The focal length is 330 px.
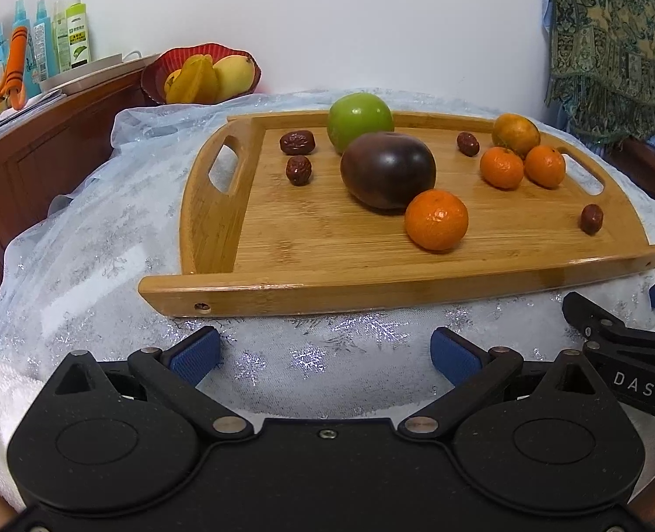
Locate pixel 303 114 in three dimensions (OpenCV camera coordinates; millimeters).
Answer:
(-26, -164, 328)

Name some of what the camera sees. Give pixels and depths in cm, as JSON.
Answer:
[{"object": "bamboo tray", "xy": [285, 247], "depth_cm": 19.2}]

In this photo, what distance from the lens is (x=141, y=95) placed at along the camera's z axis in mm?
464

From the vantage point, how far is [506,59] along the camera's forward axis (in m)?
0.58

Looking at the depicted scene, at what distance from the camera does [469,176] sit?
25.8 cm

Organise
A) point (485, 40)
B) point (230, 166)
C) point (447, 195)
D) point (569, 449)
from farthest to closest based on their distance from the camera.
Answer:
1. point (485, 40)
2. point (230, 166)
3. point (447, 195)
4. point (569, 449)

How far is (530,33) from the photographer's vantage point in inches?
20.90

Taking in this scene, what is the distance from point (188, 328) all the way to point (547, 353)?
194 millimetres

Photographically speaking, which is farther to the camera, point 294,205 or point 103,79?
point 103,79

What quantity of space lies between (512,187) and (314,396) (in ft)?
0.75

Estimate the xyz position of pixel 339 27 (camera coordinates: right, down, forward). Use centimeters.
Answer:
(2.6, -50.2, 55.4)

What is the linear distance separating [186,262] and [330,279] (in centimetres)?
7.4

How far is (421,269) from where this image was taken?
0.500 ft

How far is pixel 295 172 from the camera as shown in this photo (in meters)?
0.23

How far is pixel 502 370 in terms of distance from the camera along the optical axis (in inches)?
3.14

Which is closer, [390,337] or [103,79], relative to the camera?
[390,337]

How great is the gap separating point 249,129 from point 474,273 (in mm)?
253

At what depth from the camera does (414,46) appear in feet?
1.91
